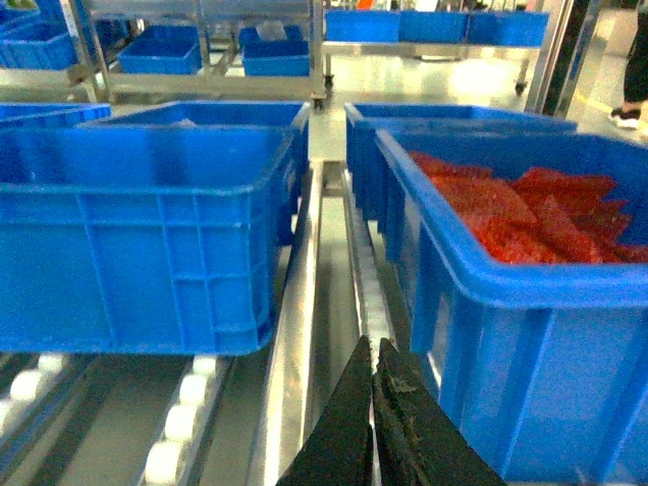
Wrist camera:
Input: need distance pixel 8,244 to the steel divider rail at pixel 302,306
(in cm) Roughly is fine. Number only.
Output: 27
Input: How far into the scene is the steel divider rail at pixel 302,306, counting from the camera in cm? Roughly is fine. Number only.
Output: 44
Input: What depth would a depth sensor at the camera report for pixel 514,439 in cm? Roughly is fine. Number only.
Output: 24
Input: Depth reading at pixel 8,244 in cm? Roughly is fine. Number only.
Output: 34
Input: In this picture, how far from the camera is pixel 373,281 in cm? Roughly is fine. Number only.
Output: 53
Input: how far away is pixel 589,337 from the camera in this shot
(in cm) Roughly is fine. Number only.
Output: 21
